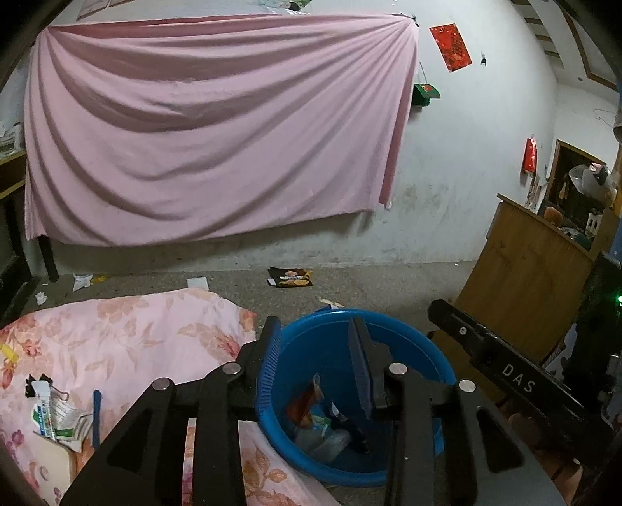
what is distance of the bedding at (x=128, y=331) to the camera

About 19.7 centimetres.

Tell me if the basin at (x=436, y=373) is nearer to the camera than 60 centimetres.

Yes.

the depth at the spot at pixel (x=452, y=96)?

It's 100.2 centimetres away.

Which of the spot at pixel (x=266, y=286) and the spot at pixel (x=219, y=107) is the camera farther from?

The farther one is the spot at pixel (x=266, y=286).

